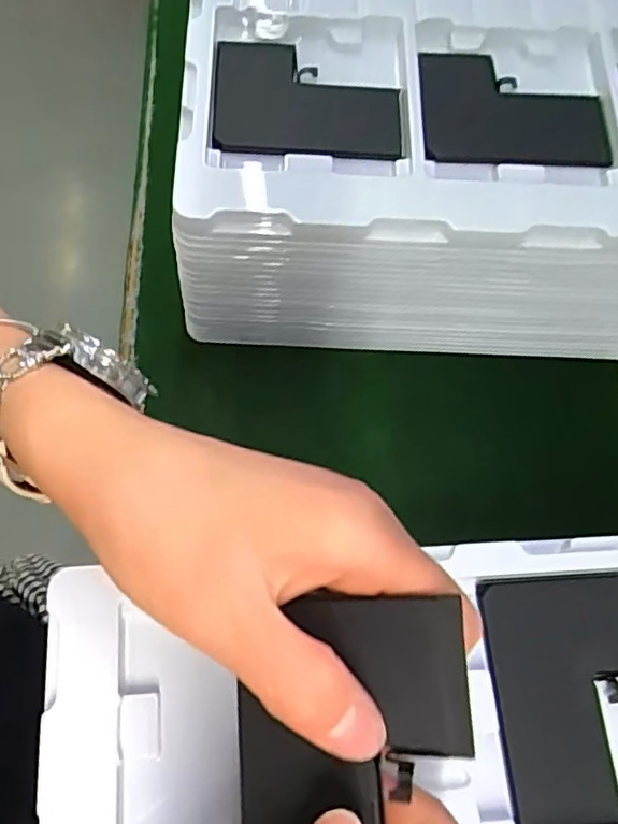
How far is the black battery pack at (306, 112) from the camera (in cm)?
32.0
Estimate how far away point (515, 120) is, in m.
0.32
